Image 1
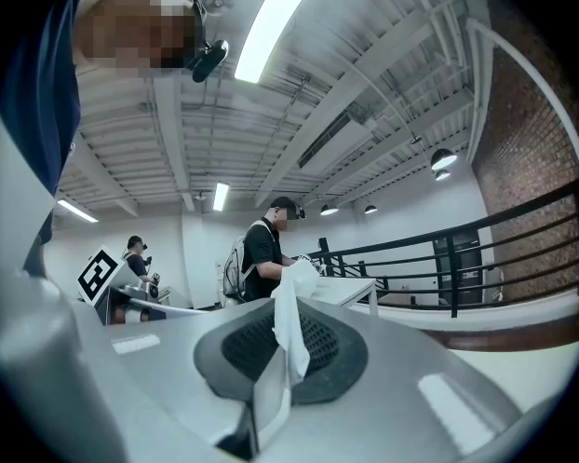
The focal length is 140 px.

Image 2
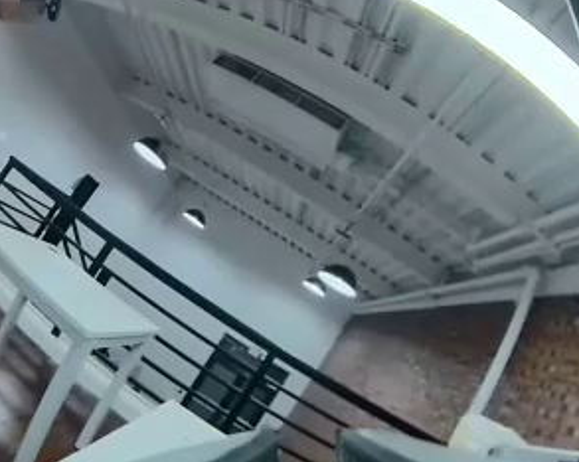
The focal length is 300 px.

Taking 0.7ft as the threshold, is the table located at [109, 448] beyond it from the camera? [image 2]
Yes.
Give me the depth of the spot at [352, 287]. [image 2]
10.3ft.
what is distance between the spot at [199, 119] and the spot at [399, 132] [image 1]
11.0ft.
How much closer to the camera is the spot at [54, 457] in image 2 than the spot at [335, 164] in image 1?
5.5ft.
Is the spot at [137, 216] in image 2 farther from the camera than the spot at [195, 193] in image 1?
Yes.
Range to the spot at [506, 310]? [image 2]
7.0ft.
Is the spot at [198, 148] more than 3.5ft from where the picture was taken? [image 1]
Yes.
